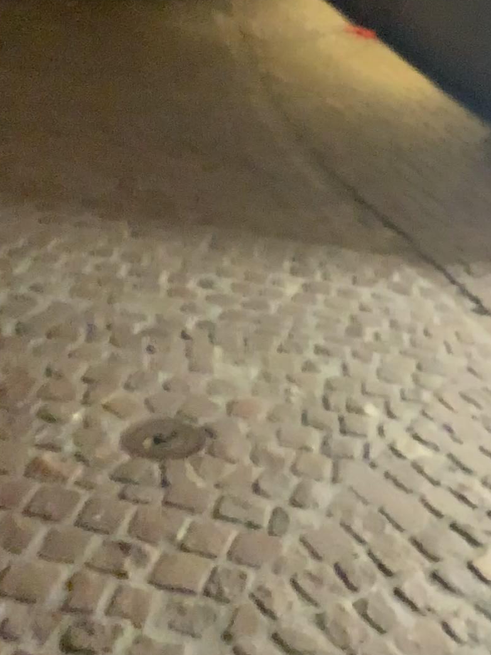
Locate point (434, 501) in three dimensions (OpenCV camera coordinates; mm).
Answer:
(424, 390, 2260)

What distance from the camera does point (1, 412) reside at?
2349 mm

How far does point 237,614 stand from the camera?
6.06ft

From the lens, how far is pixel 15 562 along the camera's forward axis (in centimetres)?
190

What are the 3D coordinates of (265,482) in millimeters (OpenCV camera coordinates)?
(44, 340, 2234)

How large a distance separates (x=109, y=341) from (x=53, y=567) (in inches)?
36.6

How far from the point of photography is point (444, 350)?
2.97 m

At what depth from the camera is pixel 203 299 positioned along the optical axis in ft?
10.1

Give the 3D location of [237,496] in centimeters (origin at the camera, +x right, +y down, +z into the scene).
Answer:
(-2, 36, 217)

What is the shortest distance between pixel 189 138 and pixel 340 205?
887 millimetres

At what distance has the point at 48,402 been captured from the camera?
2412mm

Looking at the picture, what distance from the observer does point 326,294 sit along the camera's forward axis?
323cm

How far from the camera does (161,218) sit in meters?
3.64

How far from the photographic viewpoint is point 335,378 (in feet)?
8.91
